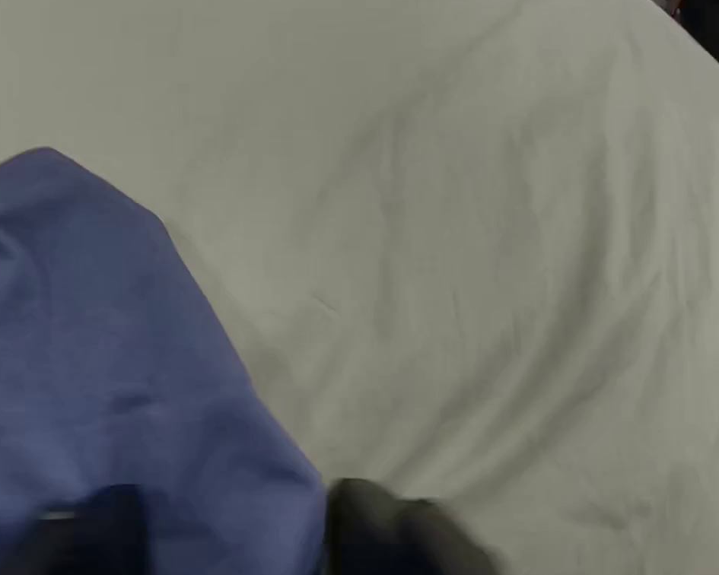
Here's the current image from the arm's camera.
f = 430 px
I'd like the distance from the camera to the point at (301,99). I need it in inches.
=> 6.7 in.
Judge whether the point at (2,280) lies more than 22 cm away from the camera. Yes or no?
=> No.
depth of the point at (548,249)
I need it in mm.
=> 161 mm.
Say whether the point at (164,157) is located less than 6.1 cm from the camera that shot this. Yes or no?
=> No.
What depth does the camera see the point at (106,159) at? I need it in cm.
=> 13.4 cm.
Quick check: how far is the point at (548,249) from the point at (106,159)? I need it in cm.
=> 16.9 cm.
